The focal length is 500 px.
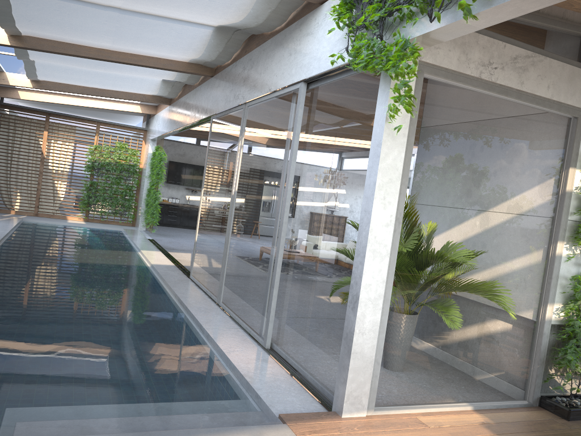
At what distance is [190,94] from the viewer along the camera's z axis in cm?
1019

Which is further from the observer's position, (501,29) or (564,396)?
(564,396)

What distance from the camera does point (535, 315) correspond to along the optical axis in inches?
175

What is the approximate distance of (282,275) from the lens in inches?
204

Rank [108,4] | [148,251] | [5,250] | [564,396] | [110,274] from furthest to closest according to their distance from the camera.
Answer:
1. [148,251]
2. [5,250]
3. [110,274]
4. [108,4]
5. [564,396]

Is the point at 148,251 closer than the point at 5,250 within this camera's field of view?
No

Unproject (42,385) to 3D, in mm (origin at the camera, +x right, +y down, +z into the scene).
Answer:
(-1828, 1231, 3706)

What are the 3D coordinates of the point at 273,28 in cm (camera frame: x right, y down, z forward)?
(-20, -222, 590)

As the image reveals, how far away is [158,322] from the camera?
18.9 ft

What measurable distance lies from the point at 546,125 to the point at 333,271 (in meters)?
2.19

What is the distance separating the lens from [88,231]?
1345 cm

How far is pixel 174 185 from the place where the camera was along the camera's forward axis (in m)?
18.1

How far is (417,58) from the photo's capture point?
3.23 m

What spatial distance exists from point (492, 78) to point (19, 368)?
435 centimetres

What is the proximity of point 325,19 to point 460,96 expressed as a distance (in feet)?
5.08

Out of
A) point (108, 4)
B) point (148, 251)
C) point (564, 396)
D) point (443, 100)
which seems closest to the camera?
point (443, 100)

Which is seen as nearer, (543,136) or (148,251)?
(543,136)

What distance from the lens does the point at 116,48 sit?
25.5 feet

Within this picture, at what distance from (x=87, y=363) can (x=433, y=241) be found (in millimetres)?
3029

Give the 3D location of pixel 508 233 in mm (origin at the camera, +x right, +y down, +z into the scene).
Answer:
(1830, 131, 4221)

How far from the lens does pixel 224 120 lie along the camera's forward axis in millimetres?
7619

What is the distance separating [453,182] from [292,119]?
6.27ft

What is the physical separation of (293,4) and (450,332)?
3.62 metres
